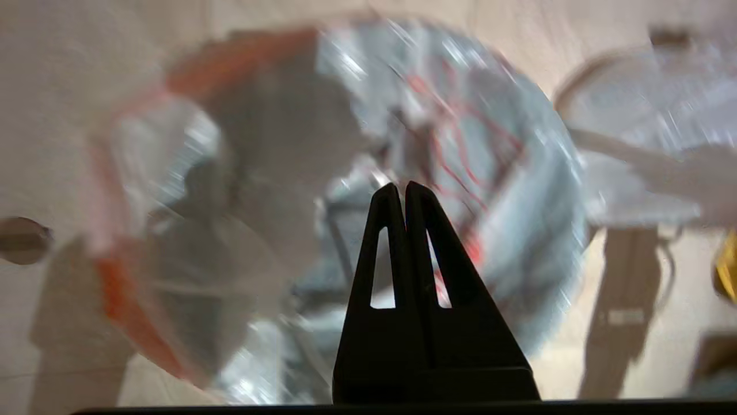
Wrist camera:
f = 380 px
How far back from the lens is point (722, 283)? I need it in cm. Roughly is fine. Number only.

62

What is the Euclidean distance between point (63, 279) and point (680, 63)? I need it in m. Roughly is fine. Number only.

0.76

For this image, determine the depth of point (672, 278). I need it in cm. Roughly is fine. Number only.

60

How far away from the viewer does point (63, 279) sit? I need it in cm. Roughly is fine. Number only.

47

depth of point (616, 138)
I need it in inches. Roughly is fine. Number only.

17

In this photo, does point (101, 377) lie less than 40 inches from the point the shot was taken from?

yes

